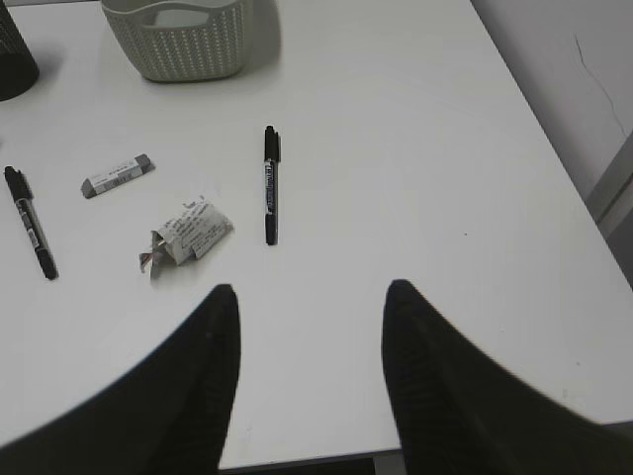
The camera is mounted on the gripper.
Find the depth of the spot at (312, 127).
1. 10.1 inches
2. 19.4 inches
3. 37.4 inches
2.
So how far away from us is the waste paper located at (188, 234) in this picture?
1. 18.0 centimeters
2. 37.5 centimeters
2.
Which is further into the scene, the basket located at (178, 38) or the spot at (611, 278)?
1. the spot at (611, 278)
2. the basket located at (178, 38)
2.
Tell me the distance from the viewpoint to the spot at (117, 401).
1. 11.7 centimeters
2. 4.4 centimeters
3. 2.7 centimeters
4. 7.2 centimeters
4.
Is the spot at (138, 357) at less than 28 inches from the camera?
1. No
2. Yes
2.
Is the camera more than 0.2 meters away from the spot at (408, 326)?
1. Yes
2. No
2.
